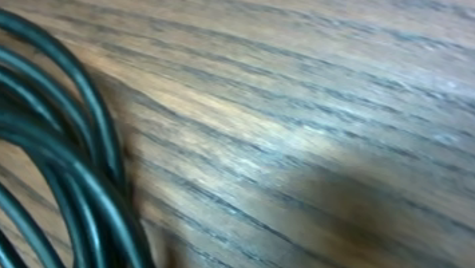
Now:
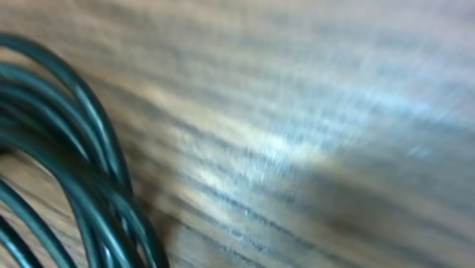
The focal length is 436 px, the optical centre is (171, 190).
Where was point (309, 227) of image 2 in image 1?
[311, 231]
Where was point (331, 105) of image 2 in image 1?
[337, 81]
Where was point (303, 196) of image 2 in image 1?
[303, 192]
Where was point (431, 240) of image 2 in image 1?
[464, 248]
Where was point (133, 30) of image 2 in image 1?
out of view
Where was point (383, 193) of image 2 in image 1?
[402, 189]
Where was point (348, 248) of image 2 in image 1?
[359, 257]
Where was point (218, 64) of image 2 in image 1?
[202, 35]
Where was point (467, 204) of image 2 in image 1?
out of view
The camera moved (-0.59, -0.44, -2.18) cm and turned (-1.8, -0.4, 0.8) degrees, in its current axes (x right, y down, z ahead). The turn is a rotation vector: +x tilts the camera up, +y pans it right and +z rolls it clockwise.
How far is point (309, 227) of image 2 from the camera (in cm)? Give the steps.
In image 1: (311, 231)
Lens distortion: small
With the camera's turn undone = (311, 231) rotated by (1.8, 0.4, -0.8) degrees = (314, 215)
Parallax in y = 215 - 227 = -12 px
Pixels from centre = 215 - 190 = 25 px
Depth = (focal length × move down - pixels from centre × move ahead) / parallax = (436 × (-0.44) - 25 × (-2.18)) / (-12) = (-191.84 - (-54.5)) / (-12) = -137.34 / (-12) = 11.4 cm
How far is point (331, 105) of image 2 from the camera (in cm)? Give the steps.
In image 1: (337, 81)
Lens distortion: small
With the camera's turn undone = (337, 81) rotated by (1.8, 0.4, -0.8) degrees = (340, 64)
Parallax in y = 64 - 105 = -41 px
Pixels from centre = 64 - 190 = -126 px
Depth = (focal length × move down - pixels from centre × move ahead) / parallax = (436 × (-0.44) - (-126) × (-2.18)) / (-41) = (-191.84 - 274.68) / (-41) = -466.52 / (-41) = 11.4 cm
